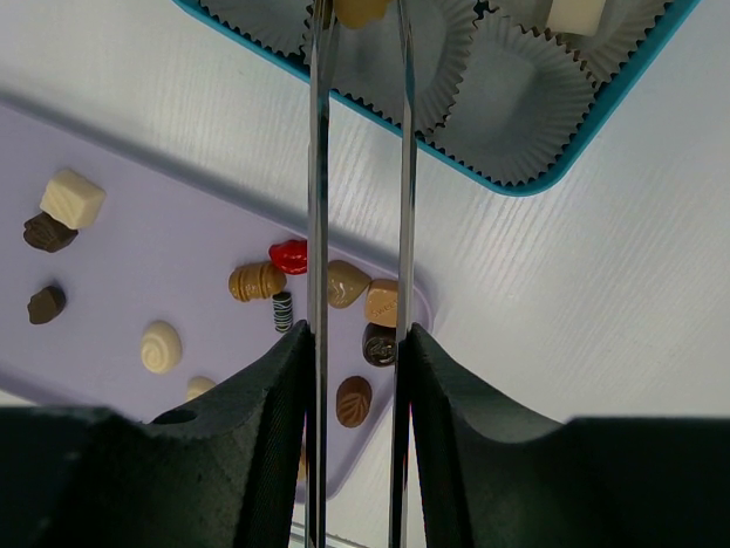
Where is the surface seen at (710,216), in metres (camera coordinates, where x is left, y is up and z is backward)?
(-0.182, 0.031, -0.238)

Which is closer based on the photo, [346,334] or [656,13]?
[656,13]

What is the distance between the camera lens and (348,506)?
1.220ft

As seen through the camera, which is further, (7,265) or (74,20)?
(7,265)

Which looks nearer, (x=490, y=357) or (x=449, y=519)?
(x=449, y=519)

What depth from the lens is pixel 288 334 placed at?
129mm

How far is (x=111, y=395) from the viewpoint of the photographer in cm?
34.5

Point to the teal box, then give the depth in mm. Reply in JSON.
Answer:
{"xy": [541, 187], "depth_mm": 186}

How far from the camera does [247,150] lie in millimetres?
252

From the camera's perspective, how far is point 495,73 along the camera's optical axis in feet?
0.715

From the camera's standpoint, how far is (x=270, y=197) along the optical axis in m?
0.263

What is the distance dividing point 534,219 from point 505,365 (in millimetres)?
99

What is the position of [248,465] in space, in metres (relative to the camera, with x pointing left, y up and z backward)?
(0.016, -0.026, -0.063)

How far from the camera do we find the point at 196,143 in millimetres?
254

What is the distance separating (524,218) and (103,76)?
239 mm

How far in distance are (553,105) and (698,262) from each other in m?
0.126

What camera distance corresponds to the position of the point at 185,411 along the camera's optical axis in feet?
0.248

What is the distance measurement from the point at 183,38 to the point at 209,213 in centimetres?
9.2
